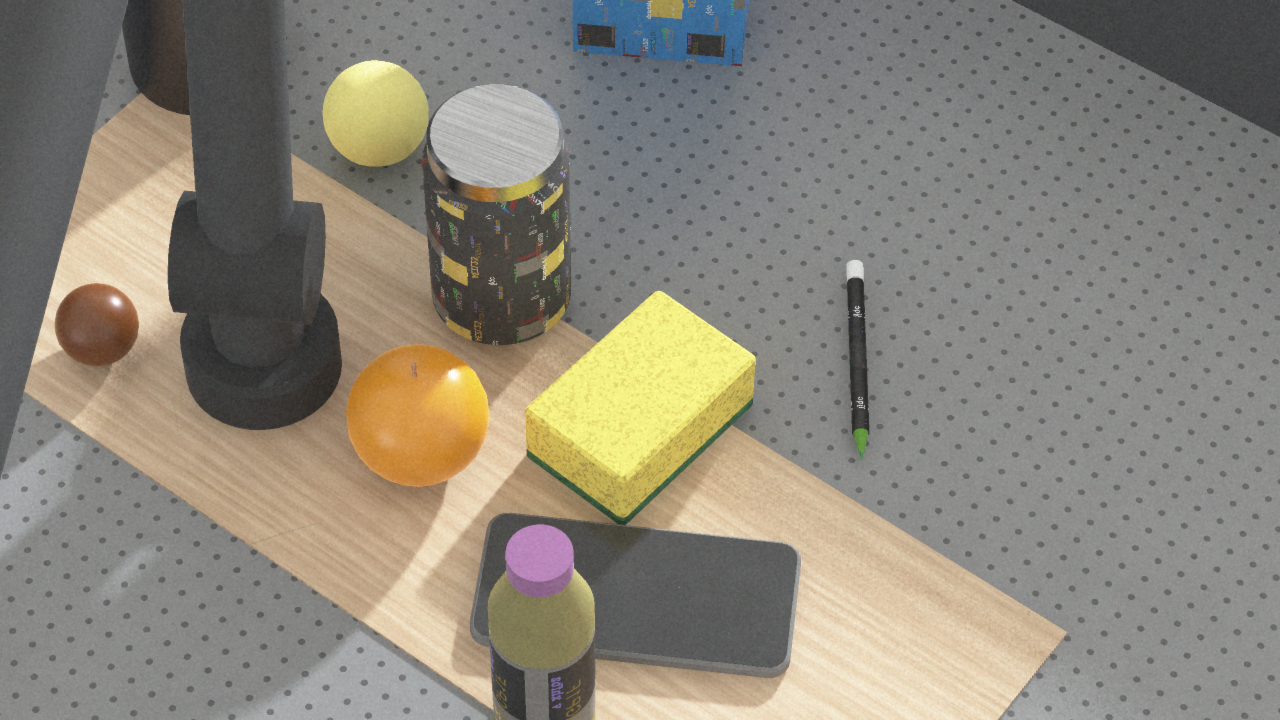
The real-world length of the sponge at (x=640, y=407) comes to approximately 0.1 m.
